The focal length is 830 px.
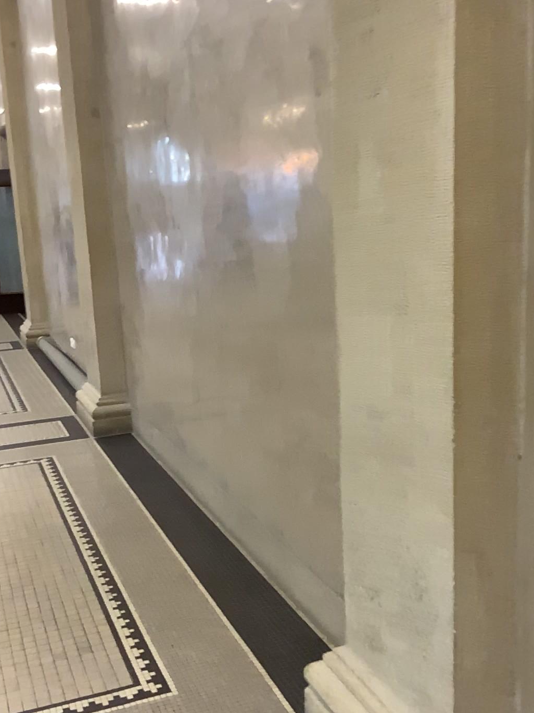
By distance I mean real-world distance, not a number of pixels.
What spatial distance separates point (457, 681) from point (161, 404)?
3.27 metres

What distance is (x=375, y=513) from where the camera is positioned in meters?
2.13

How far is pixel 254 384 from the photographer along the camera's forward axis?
3.37 m

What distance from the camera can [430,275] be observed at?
1774 millimetres

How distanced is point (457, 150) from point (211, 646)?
199 centimetres

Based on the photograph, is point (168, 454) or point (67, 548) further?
point (168, 454)

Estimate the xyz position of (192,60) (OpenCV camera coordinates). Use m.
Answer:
(-0.33, -1.29, 3.66)

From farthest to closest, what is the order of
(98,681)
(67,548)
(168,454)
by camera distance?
1. (168,454)
2. (67,548)
3. (98,681)

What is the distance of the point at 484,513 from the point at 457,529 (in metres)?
0.07

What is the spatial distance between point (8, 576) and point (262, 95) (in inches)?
88.5

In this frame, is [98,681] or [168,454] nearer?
[98,681]

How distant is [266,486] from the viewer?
11.0ft

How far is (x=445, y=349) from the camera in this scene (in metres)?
1.75

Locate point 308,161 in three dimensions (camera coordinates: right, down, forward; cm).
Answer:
(14, -63, 271)

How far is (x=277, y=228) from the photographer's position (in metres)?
2.99

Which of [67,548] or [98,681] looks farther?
[67,548]

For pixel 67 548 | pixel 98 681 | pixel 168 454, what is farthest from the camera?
pixel 168 454

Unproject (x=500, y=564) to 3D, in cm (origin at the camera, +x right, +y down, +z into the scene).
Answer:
(52, 47, 187)

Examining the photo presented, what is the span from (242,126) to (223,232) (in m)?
0.50

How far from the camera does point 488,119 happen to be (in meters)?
1.68

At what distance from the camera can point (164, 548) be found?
381 centimetres

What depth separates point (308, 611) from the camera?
120 inches

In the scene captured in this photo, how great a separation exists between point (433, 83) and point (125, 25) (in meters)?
3.34
